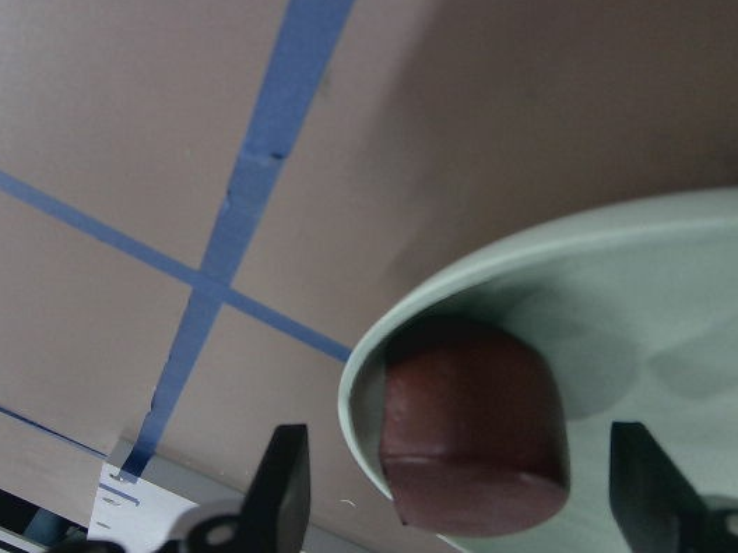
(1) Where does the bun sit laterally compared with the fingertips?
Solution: Right by 1 millimeter.
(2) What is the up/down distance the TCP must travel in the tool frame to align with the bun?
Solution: Up by 19 millimeters.
